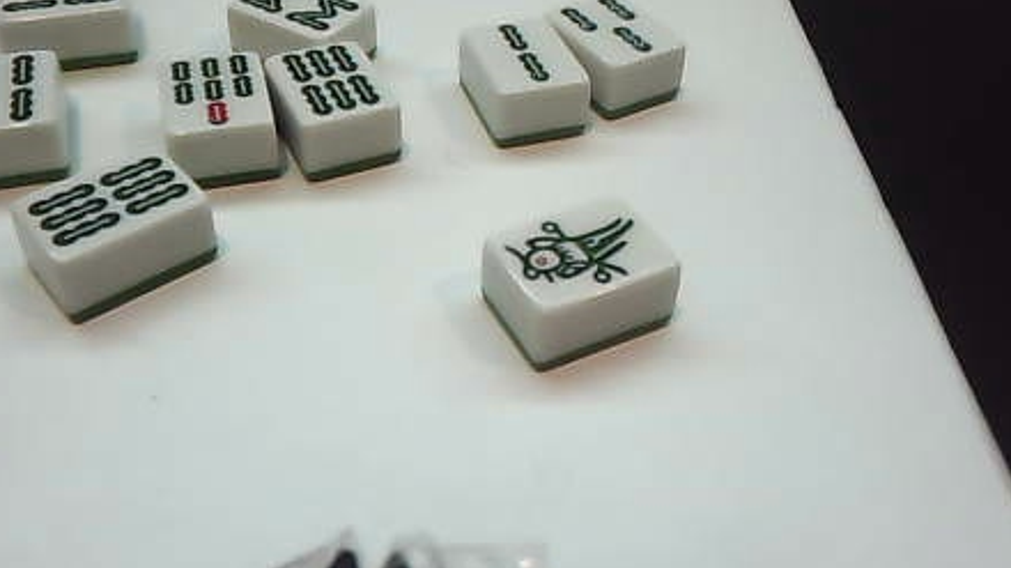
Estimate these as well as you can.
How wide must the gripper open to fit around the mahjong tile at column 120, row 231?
4.8 cm.
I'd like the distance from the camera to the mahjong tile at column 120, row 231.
27.2 cm.
